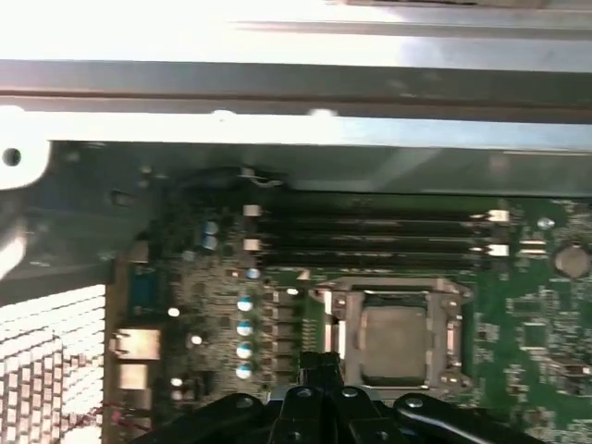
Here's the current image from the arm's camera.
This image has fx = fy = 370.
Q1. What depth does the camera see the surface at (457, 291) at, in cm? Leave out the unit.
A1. 22.8

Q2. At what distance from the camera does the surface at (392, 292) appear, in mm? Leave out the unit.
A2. 225

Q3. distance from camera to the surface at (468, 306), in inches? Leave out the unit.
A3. 9.1

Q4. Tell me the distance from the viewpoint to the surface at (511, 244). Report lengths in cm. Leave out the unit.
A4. 23.4

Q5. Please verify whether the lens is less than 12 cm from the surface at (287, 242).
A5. no

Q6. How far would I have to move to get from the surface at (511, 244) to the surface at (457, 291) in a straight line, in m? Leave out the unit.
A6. 0.048

